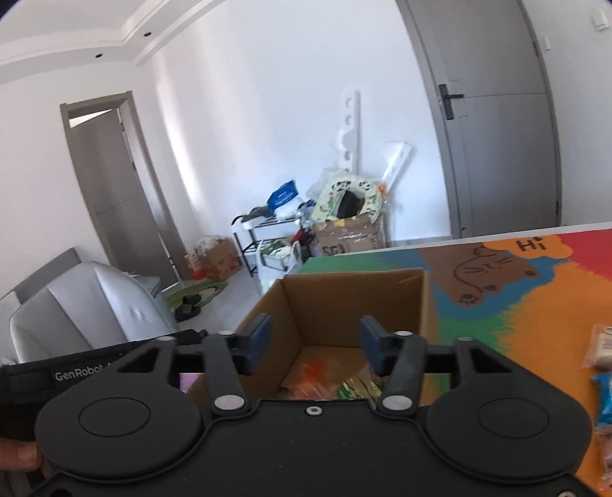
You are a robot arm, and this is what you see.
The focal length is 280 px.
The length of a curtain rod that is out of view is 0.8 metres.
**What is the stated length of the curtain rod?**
0.8 metres

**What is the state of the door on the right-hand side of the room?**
It is shut.

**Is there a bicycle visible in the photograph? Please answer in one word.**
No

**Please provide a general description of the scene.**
The photograph shows a bright indoor room with white walls and grey doors, seen from behind a black gripper. A cardboard box containing some packets stands in front of the gripper, beside a colourfully painted surface. Further back are a pale padded seat, a small rack and an assortment of stored items.

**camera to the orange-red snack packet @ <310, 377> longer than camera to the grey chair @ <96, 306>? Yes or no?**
No

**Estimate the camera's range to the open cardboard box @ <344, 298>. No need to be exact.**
Close to 11 inches.

